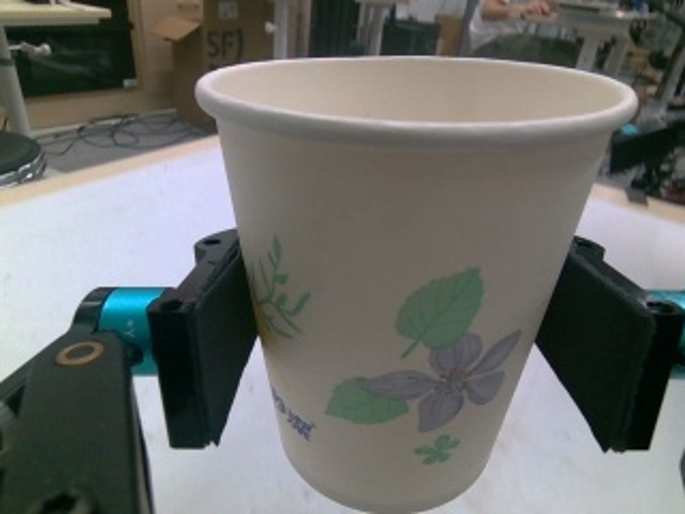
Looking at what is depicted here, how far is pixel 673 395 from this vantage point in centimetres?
23.9

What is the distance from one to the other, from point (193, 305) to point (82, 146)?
2431mm

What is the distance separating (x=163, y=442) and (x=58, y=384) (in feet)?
0.47

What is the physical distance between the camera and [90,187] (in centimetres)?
37.5

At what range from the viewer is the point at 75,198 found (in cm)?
35.8

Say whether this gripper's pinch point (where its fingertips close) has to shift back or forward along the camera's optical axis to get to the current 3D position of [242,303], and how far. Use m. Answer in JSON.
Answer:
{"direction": "back", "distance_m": 0.023}

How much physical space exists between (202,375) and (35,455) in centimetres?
2.8

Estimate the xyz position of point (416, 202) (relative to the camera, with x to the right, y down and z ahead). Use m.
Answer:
(0.009, -0.007, 0.056)

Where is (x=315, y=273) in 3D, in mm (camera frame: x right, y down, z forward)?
(-4, 2, 67)

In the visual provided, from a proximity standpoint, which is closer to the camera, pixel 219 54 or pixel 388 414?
pixel 388 414

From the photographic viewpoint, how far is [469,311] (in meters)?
0.07

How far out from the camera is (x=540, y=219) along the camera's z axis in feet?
0.21

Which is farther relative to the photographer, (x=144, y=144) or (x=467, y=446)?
(x=144, y=144)

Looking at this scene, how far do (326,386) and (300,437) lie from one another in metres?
0.02

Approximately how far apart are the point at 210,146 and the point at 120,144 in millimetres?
2006

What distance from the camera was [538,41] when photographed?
258.9 centimetres

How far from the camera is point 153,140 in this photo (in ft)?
7.58

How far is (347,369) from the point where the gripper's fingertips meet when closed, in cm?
4.1

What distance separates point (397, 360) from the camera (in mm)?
72

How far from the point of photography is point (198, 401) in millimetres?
76

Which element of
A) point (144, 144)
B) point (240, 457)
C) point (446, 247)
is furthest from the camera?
point (144, 144)

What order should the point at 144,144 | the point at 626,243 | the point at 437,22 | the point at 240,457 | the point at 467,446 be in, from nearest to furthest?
the point at 467,446, the point at 240,457, the point at 626,243, the point at 144,144, the point at 437,22

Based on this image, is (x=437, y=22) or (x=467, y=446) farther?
(x=437, y=22)

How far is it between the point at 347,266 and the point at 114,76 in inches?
114.16

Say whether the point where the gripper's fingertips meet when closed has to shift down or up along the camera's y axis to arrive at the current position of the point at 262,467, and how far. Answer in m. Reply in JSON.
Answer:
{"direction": "down", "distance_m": 0.075}

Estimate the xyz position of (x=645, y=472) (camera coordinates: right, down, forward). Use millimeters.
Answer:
(131, 93, 196)

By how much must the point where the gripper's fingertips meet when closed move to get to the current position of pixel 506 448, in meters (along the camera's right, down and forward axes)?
(0.060, 0.076, 0.087)
